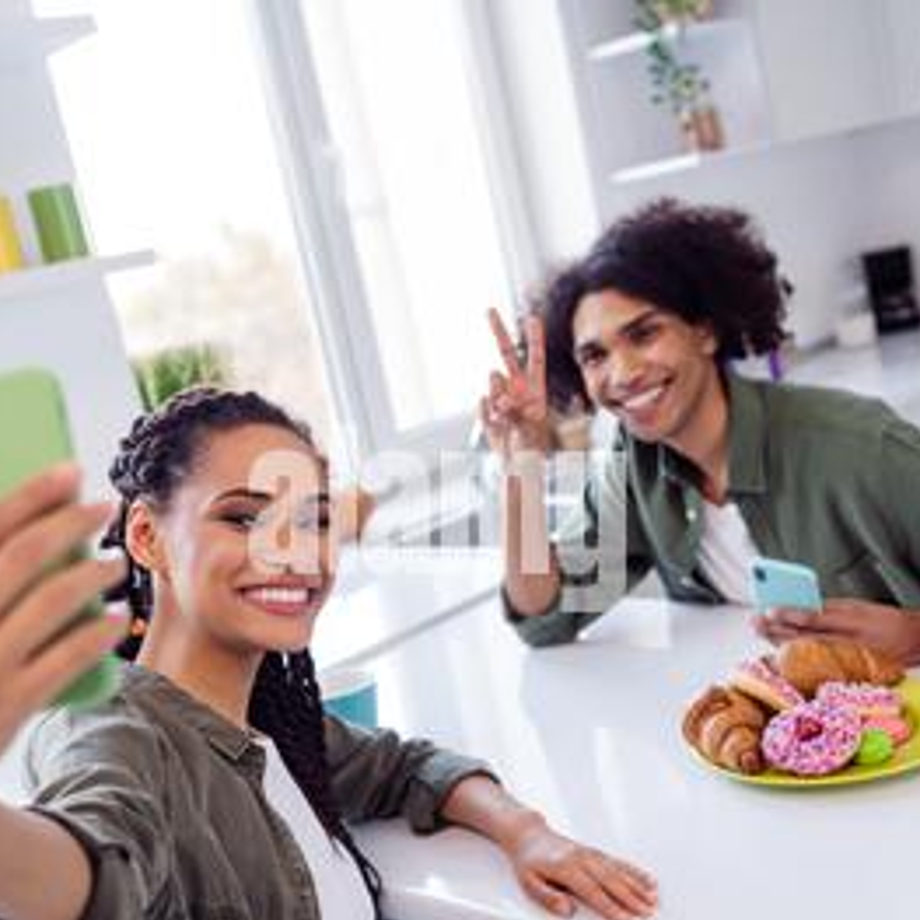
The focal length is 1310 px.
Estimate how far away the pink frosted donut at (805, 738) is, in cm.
115.3
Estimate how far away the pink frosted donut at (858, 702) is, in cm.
118.5
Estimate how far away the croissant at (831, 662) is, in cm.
125.2
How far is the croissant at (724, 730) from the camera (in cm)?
120.2
